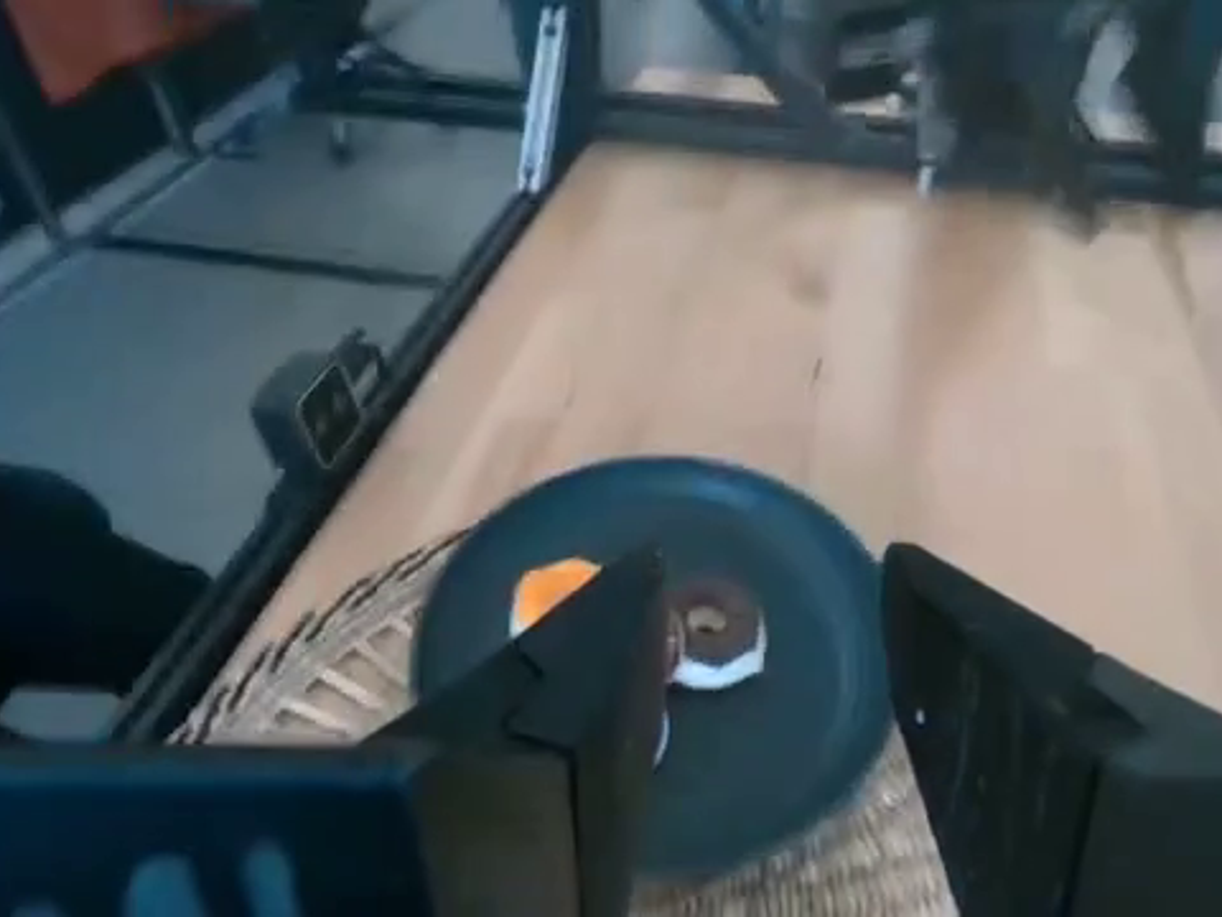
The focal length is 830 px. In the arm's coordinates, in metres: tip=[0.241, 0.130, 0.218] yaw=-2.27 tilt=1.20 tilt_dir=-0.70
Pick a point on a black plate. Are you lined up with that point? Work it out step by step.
Black plate: pixel (795, 666)
Spot straight below the gripper: below the picture
Gap right in the picture ≈ 0.030 m
Gap up in the picture ≈ 0.131 m
Picture right, in the arm's axes = (cos(yaw), sin(yaw)) = (cos(-2.27), sin(-2.27)) = (-0.644, -0.765)
Picture up, in the arm's axes = (-sin(yaw), cos(yaw)) = (0.765, -0.644)
Move = gap right × picture right + gap up × picture up = 0.030 × (-0.644, -0.765) + 0.131 × (0.765, -0.644) = (0.081, -0.107) m
New position = tip + move = (0.241, 0.130) + (0.081, -0.107) = (0.322, 0.023) m
Length of the move = √(0.081² + (-0.107)²) = 0.134 m
Lined up (within 0.02 m)? 0.134 ≥ 0.02, so no
